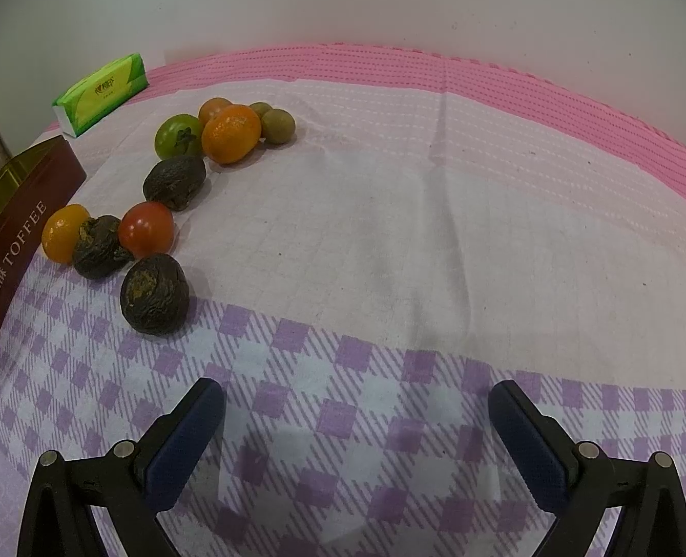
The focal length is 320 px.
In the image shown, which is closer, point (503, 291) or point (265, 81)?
point (503, 291)

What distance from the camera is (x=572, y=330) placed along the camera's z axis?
0.381 feet

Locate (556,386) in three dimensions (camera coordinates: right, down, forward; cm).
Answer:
(8.8, 4.4, 10.3)

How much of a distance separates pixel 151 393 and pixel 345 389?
0.267 feet

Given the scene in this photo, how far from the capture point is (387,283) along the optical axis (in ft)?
0.435

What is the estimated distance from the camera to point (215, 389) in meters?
0.099

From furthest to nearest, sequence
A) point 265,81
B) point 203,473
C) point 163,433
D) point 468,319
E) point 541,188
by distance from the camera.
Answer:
point 265,81, point 541,188, point 468,319, point 203,473, point 163,433

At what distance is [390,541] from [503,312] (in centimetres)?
10.2

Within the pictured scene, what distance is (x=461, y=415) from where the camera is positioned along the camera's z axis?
0.100m

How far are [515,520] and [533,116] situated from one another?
31.6cm

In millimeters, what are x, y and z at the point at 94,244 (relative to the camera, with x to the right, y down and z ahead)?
(-131, -19, 128)

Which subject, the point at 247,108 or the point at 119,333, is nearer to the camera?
the point at 119,333

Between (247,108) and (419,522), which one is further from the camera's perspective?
(247,108)

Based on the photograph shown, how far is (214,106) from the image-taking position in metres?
0.187

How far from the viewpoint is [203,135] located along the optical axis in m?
0.168

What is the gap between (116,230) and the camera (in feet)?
0.456

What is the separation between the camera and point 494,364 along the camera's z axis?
0.362 ft

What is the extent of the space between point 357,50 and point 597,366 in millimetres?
399

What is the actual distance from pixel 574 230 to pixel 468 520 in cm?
16.4

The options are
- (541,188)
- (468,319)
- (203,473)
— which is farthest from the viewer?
(541,188)

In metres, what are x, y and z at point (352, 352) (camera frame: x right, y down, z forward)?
(0.004, 0.028, 0.116)

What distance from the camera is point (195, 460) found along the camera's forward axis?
0.258 feet

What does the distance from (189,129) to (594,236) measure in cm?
26.7
